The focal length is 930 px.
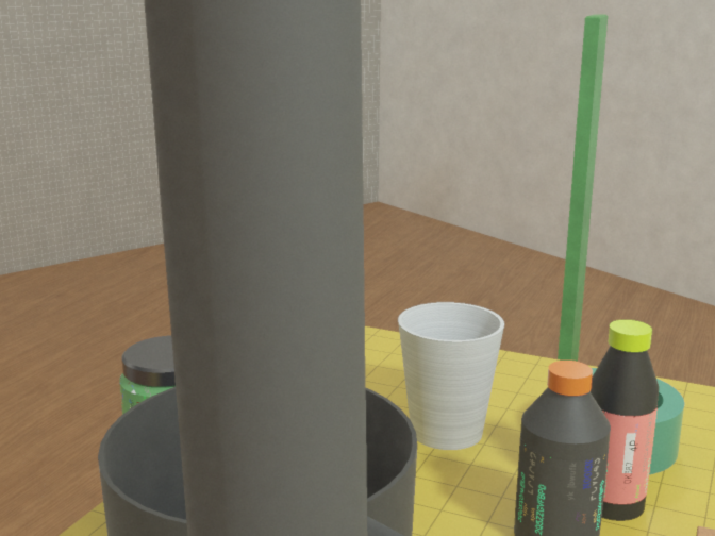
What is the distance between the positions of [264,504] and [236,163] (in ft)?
0.37

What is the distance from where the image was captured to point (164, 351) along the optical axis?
0.70 metres

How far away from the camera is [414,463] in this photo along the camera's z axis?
0.57 metres

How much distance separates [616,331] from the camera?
675 mm

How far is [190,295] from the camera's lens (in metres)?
0.29

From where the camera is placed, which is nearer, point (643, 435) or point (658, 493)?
point (643, 435)

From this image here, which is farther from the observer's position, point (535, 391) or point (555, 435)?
point (535, 391)

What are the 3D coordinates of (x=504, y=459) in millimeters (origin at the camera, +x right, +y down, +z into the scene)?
(126, 164, 791)

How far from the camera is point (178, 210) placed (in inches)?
11.03

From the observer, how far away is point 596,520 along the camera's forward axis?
659 mm

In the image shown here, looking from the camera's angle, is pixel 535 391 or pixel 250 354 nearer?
pixel 250 354

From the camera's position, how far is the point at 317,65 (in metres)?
0.26

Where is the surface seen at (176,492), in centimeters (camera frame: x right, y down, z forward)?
(-13.2, 16.4, 67.7)

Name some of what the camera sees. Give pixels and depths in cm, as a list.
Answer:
- cup (449, 370): 77.2 cm
- bottle (627, 417): 67.8 cm

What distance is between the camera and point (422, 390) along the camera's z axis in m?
0.79

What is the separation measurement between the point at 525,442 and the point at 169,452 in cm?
25.3

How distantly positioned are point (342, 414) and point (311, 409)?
1.3 cm

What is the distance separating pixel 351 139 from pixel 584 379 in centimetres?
40.2
